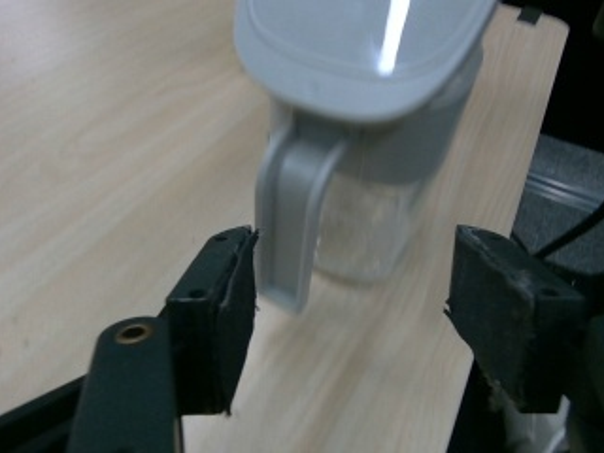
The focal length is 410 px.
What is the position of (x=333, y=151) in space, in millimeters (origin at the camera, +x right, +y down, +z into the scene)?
(10, -24, 134)

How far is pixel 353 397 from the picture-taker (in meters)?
0.170

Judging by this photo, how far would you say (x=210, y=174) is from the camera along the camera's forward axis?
0.253 metres

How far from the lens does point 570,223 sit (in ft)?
3.740

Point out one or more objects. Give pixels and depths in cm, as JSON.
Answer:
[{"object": "grey handle", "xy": [291, 227], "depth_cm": 14.2}]

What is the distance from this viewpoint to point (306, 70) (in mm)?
125

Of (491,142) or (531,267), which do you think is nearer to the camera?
(531,267)

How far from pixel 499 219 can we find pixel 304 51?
0.563 ft

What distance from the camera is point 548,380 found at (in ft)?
0.233

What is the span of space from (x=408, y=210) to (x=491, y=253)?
3.43 inches

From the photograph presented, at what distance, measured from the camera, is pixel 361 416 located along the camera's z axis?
166mm

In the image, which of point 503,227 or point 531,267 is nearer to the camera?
point 531,267

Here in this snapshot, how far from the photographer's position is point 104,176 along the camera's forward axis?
247mm

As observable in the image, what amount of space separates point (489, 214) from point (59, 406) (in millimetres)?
236

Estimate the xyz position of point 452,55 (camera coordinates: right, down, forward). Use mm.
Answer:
(44, -50, 118)

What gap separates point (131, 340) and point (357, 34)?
106 mm

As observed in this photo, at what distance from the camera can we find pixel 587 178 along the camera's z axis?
4.164 feet

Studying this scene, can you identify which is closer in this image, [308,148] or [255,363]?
[308,148]
